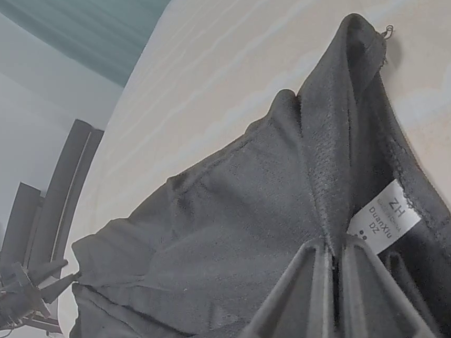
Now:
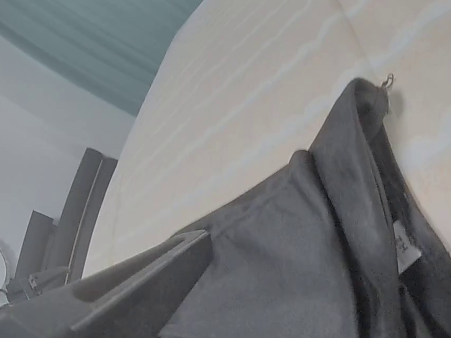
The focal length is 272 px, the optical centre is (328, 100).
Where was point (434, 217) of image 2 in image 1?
[437, 176]
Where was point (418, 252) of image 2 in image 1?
[416, 216]
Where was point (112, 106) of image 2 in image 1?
[102, 77]
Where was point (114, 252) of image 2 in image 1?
[95, 220]
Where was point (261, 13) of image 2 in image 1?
out of view
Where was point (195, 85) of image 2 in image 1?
[184, 50]
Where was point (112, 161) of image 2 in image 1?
[99, 132]
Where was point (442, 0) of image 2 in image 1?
out of view
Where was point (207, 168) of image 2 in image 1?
[189, 131]
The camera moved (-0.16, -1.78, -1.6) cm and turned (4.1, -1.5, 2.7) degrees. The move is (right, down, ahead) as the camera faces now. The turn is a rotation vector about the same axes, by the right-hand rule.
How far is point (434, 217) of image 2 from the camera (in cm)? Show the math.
In image 1: (437, 176)
Lens distortion: too large to triangulate
Depth ≈ 11.2 cm
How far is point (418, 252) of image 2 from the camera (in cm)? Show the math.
In image 1: (416, 216)
Lens distortion: too large to triangulate
Depth ≈ 10.4 cm
